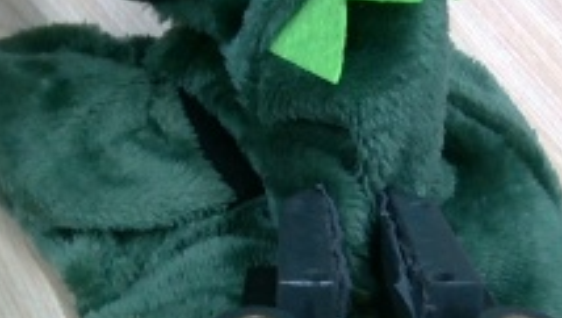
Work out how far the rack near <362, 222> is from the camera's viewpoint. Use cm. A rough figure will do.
can't see any rack

Point to the plush garment.
<145, 177>

